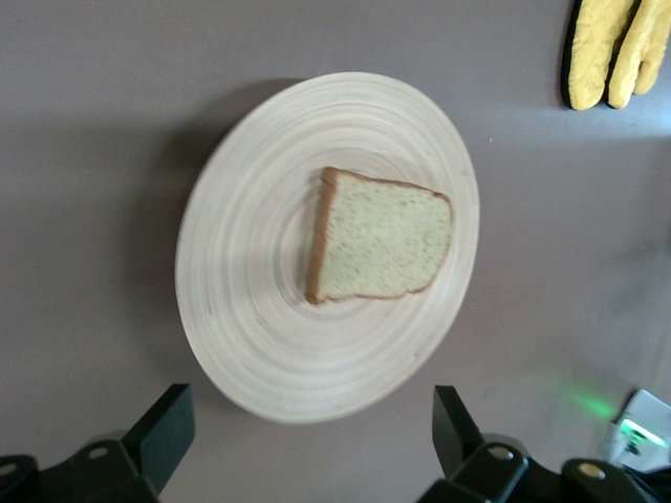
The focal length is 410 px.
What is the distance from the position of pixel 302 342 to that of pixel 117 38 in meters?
0.27

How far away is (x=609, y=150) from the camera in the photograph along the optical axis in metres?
0.64

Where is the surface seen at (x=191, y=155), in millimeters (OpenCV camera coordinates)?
(-108, -73, 296)

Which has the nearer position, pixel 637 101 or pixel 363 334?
pixel 363 334

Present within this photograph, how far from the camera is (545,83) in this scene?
505mm

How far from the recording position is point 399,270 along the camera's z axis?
1.284ft

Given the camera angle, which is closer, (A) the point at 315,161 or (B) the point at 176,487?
(A) the point at 315,161

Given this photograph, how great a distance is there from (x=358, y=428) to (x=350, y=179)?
297 millimetres

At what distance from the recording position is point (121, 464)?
3.89 inches

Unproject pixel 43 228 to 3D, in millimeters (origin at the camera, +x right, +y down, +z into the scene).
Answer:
(-186, -17, 254)

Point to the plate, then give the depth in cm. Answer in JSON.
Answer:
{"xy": [241, 314], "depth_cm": 32.5}

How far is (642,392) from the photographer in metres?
1.03

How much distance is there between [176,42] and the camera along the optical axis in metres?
0.27

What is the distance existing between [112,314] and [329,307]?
18.1 cm

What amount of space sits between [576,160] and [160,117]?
567mm

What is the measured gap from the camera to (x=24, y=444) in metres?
0.28

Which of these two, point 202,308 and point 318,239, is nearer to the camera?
point 202,308

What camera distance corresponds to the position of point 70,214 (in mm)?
261
